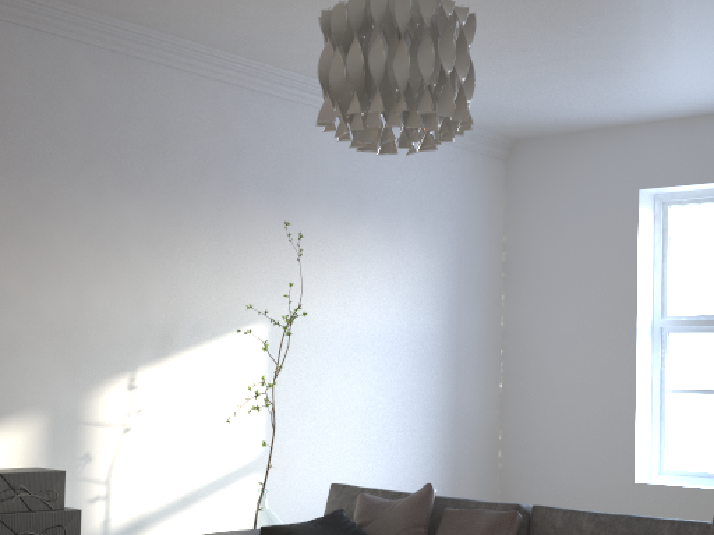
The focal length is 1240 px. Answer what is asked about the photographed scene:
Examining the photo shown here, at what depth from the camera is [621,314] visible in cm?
735

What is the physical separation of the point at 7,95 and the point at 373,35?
284cm

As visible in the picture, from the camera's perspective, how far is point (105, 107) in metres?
5.51

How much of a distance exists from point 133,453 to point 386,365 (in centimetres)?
188

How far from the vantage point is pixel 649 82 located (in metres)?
6.42

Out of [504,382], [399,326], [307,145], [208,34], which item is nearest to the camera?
[208,34]

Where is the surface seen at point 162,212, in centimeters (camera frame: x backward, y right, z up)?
(-574, -91, 26)

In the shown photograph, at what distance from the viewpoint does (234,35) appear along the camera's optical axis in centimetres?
570

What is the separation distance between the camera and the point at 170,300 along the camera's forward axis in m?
5.75

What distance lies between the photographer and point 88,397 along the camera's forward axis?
5.36 m

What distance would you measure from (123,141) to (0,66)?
690 millimetres

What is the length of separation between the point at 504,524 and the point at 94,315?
1.99 meters

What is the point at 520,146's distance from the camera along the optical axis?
7913 millimetres

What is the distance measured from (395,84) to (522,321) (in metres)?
5.24

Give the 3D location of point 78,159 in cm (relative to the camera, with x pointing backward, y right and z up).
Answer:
(-538, -122, 47)

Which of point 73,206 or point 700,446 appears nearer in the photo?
point 73,206

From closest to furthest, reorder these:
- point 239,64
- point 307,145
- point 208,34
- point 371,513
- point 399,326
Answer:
point 371,513, point 208,34, point 239,64, point 307,145, point 399,326

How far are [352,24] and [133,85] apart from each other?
3.15m

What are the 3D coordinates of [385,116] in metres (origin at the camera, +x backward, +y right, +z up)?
(-2.69, 0.06, 0.33)

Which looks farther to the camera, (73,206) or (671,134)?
(671,134)

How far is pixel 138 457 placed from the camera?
18.2 ft

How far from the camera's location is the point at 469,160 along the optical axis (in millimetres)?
7672

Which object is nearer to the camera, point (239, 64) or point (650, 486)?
point (239, 64)
